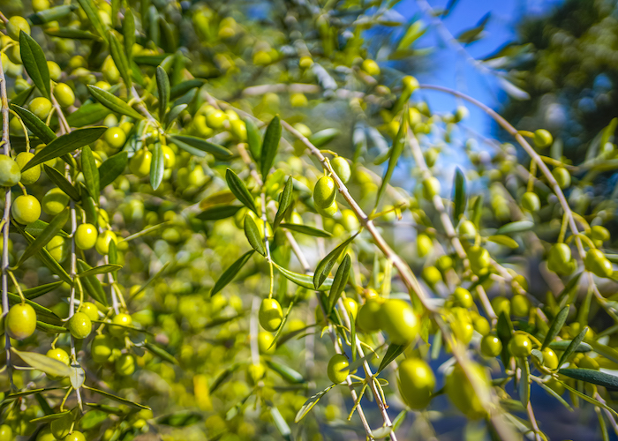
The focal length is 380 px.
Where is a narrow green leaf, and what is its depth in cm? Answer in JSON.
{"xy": [393, 159], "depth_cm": 17.2}
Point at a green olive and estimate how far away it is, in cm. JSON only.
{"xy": [416, 383], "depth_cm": 13.1}
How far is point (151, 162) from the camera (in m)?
0.215
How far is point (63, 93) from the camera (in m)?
0.227
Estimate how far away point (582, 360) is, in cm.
23.4
